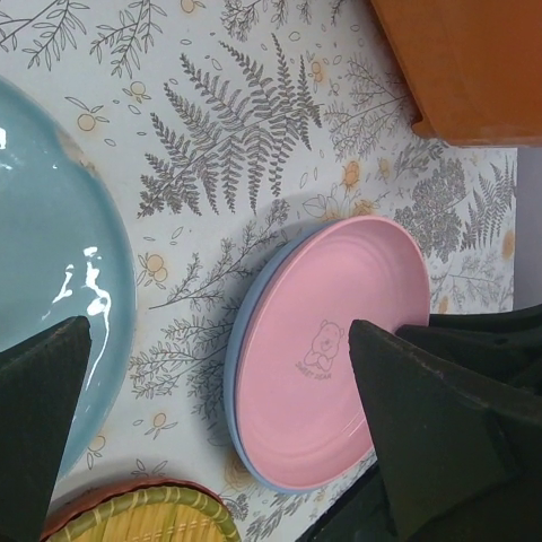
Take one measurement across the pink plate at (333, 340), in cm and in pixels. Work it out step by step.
Actual size ≈ 19.2 cm
Edges: (267, 480), (384, 219)
Apparent size = sqrt((384 - 267)^2 + (480 - 219)^2) = 286 px
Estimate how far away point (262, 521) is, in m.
0.336
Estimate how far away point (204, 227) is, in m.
0.262
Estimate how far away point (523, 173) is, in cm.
57.9
